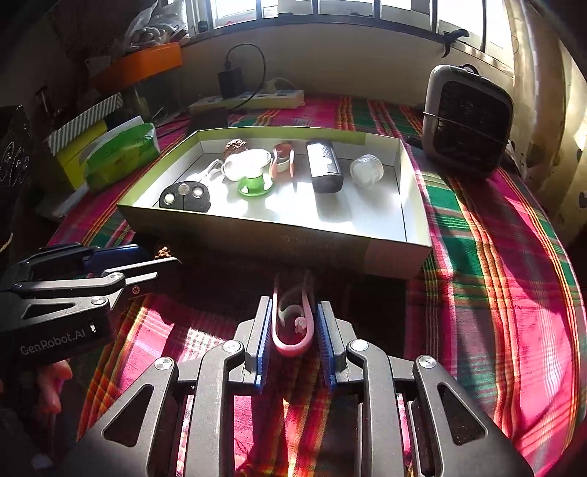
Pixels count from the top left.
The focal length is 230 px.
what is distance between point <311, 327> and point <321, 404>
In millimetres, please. 44
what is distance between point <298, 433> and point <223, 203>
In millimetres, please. 183
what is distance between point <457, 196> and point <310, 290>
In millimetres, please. 195
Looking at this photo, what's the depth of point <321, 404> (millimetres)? 94
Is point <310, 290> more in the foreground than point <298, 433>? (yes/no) No
